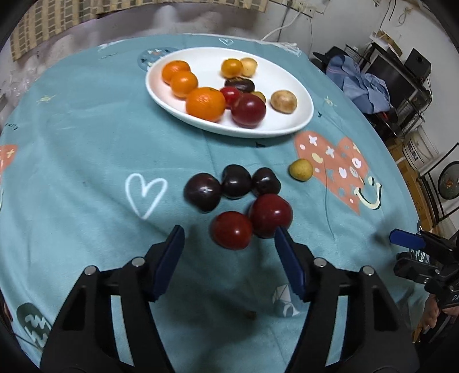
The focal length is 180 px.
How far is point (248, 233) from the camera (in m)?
0.133
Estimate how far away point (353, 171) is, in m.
0.221
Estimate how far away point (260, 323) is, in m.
0.112
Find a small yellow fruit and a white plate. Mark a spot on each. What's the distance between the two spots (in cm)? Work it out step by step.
Small yellow fruit: pixel (300, 170), depth ≈ 18.3 cm
White plate: pixel (270, 78), depth ≈ 28.7 cm
Offset across the image ≈ 18.4 cm
Depth offset = 28.7 − 18.3 = 10.4 cm
Total distance = √(offset across the image² + depth offset²) = √(18.4² + 10.4²) = 21.1 cm
